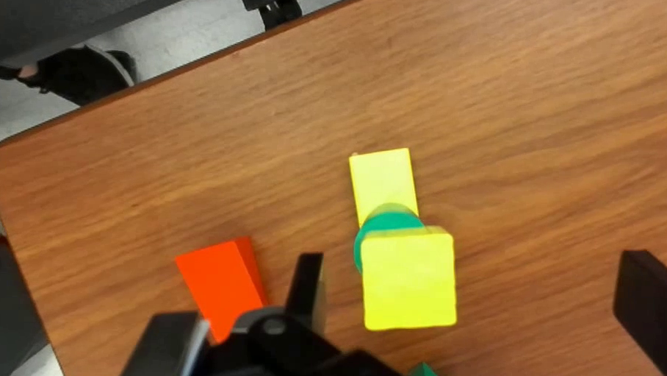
what is distance of the table at [573, 91] to the camera
I need it in inches. -> 10.9in.
Which one's further back, the yellow cube at [410, 282] or the orange-red wedge at [222, 279]? -> The orange-red wedge.
What's the spatial distance between the table at [573, 91] and the orange-red wedge at [222, 279]? I need it in inches. -> 8.1in.
From the camera, how far is pixel [431, 129]? I need it in inches. -> 11.2in.
Distance from camera to pixel [518, 32]: does it exceed 20in? Answer yes or no. -> No.
If you measured from the camera, would pixel [168, 174] or pixel [645, 325] be closer? -> Pixel [645, 325].
